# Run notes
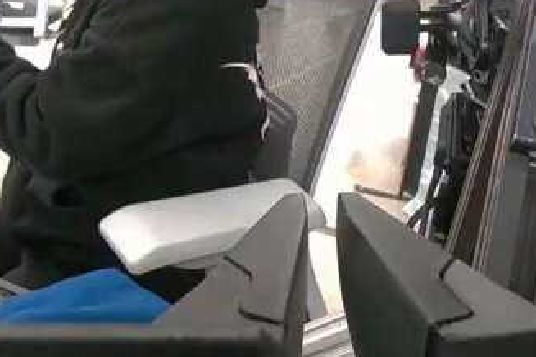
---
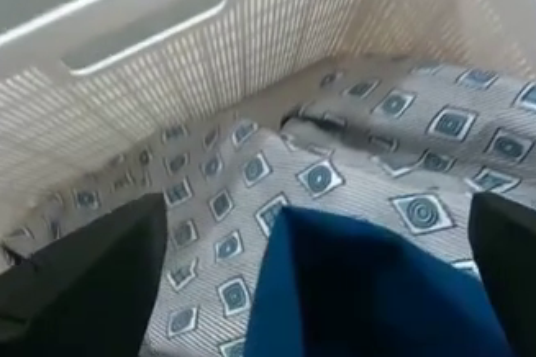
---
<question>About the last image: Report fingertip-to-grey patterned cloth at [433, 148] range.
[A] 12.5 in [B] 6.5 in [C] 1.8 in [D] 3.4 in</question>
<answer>[B] 6.5 in</answer>
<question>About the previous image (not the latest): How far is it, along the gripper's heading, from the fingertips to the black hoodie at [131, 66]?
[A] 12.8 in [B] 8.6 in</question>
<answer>[A] 12.8 in</answer>
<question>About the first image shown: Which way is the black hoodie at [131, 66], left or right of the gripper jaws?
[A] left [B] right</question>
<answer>[A] left</answer>
